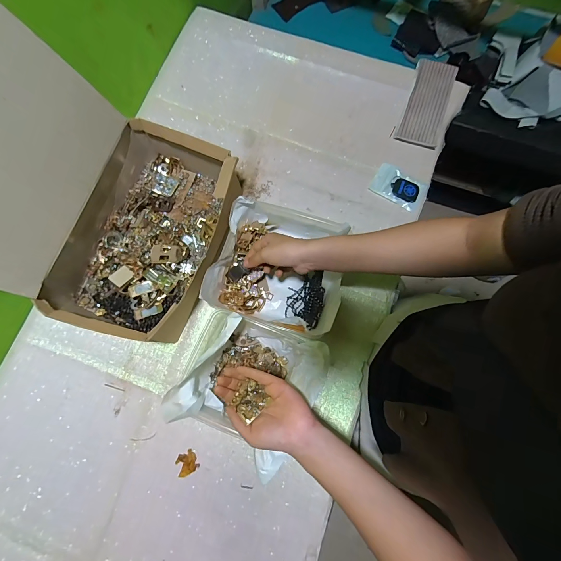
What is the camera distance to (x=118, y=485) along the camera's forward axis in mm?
479

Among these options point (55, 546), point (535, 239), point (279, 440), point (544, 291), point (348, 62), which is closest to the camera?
point (544, 291)

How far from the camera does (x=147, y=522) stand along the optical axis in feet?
1.527

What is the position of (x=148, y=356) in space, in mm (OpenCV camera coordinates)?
(-229, 132, 520)

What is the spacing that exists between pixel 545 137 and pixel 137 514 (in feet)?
3.695

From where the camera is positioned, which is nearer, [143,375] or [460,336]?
[460,336]

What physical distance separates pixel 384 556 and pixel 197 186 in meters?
0.595

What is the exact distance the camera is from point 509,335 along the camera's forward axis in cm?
22.3

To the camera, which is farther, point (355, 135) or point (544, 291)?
point (355, 135)

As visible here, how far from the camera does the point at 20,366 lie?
519mm

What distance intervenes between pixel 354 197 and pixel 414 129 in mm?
183

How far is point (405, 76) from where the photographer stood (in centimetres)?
61.7

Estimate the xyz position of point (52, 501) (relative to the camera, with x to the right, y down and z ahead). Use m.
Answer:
(-0.358, 0.348, 0.473)

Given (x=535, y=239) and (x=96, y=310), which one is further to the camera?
(x=96, y=310)

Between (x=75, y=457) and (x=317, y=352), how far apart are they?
43.3 centimetres

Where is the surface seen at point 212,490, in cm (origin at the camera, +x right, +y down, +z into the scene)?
(-10.8, 33.2, 47.5)

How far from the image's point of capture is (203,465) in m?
0.484

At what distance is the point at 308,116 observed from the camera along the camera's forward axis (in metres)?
0.606

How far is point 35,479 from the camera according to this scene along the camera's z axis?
0.481 metres

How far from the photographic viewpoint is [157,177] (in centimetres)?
56.2

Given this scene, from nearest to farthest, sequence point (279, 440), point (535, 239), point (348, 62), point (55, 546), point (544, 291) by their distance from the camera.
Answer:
point (544, 291), point (535, 239), point (279, 440), point (55, 546), point (348, 62)

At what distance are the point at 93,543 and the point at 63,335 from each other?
32.8 cm

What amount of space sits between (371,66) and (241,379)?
26.12 inches
